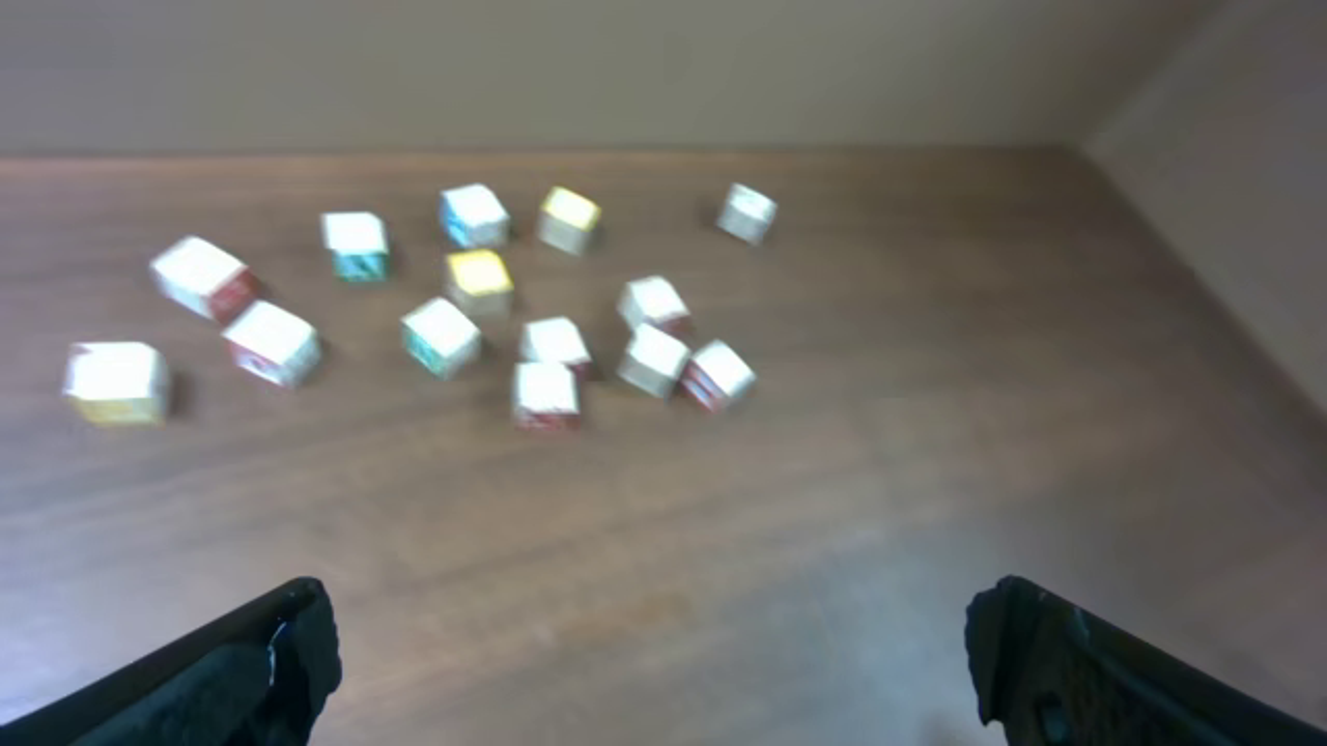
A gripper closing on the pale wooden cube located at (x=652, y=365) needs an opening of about 0.038 meters.
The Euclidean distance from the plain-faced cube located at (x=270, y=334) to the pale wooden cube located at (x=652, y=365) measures 0.222 meters.
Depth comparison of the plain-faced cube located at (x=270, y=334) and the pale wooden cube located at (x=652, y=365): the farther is the pale wooden cube.
